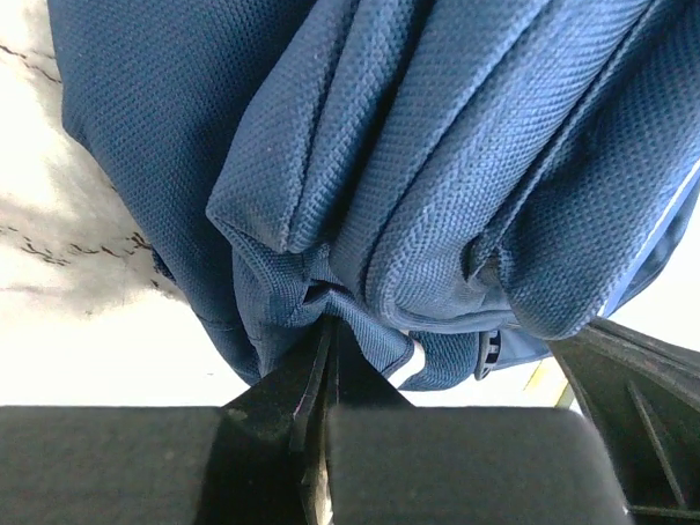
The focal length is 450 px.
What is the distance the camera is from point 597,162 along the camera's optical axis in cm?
8.2

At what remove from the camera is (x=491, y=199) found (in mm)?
85

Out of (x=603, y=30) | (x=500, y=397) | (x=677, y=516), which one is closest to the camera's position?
(x=603, y=30)

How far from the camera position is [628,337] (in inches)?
7.16

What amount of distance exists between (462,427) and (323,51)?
0.066 meters

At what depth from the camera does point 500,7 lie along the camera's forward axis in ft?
0.213

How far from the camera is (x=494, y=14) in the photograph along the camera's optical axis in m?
0.066

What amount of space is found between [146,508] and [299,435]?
42 millimetres

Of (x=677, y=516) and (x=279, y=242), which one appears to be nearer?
(x=279, y=242)

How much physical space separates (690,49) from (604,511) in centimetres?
7.4

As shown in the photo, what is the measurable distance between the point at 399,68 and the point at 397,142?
1.2 cm

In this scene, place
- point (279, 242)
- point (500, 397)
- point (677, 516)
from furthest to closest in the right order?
1. point (500, 397)
2. point (677, 516)
3. point (279, 242)

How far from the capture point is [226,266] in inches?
4.63

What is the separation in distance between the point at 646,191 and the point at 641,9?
29 millimetres

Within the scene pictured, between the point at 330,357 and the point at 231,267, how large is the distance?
0.034 metres

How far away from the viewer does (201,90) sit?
99 millimetres

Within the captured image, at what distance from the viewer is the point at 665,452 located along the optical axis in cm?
16.9

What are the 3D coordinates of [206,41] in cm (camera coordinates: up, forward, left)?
(4.6, 9.5, 3.0)

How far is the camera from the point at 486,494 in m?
0.030

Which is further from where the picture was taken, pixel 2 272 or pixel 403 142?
pixel 2 272

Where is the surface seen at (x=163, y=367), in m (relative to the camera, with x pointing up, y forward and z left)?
(-0.035, 0.150, 0.062)

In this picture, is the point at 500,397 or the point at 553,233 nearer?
the point at 553,233

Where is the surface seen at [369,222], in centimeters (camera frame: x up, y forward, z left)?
(0.8, 8.6, -0.4)
